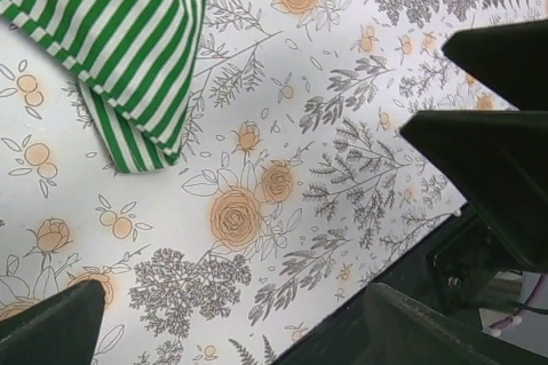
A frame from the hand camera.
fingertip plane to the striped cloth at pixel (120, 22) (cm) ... 14
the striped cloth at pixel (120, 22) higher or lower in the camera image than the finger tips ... higher
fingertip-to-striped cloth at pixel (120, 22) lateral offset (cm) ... 6 to the left
